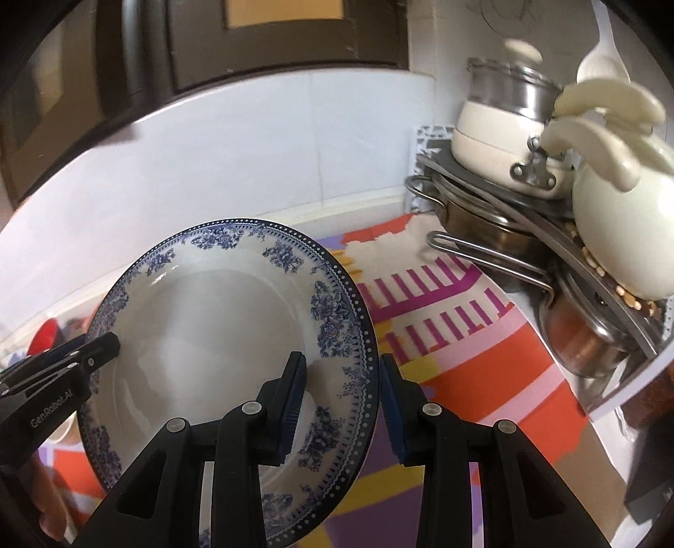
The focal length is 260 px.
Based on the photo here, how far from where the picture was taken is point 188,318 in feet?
0.454

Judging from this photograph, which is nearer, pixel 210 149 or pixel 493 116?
pixel 493 116

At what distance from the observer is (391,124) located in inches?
11.97

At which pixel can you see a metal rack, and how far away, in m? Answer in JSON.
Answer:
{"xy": [527, 219], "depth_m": 0.193}

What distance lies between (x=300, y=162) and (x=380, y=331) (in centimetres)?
23.2

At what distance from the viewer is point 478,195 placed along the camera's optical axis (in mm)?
245

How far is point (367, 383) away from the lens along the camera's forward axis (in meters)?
0.105

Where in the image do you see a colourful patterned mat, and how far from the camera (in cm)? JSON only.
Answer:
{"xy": [485, 380], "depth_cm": 21.8}

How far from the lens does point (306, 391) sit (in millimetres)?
113

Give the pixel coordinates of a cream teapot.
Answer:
(619, 236)

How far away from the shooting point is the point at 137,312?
0.474 ft

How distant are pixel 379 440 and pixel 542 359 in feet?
0.660

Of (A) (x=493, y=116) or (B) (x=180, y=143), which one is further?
(B) (x=180, y=143)

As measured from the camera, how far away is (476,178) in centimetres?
24.2

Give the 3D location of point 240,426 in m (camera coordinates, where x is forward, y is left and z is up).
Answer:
(0.064, 0.029, -0.039)

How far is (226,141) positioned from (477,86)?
303mm

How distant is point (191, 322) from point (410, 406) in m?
0.129

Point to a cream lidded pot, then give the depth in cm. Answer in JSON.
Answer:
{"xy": [497, 134], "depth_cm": 19.6}

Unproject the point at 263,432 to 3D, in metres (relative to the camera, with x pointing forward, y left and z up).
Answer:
(0.067, 0.023, -0.042)

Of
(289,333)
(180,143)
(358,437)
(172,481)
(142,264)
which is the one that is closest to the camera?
(172,481)

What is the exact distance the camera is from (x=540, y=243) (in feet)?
0.734
